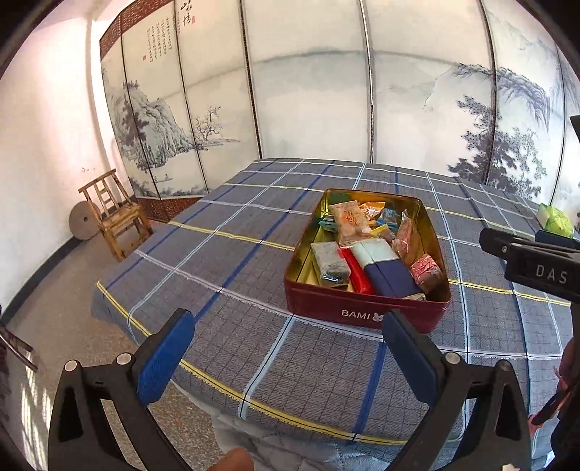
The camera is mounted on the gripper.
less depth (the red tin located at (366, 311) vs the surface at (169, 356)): the surface at (169, 356)
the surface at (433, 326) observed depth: 8 inches
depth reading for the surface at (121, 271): 13 inches
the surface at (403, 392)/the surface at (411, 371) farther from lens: the surface at (403, 392)
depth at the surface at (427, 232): 11 inches
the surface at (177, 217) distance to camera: 19 inches
